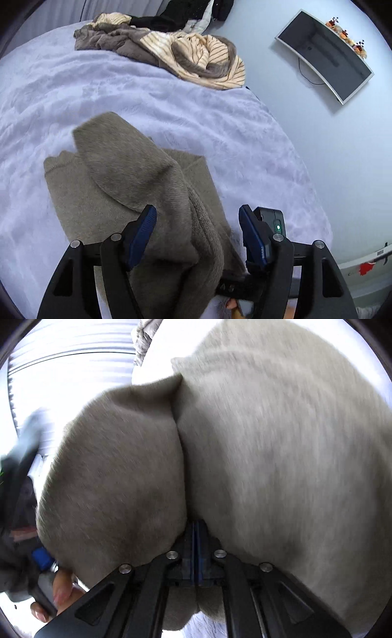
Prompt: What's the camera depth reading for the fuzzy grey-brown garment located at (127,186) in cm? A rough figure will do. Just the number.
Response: 17

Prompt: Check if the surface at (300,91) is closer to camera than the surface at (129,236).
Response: No.

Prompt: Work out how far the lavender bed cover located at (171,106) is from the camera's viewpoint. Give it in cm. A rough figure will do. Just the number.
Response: 31

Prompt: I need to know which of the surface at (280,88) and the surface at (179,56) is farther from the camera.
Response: surface at (280,88)

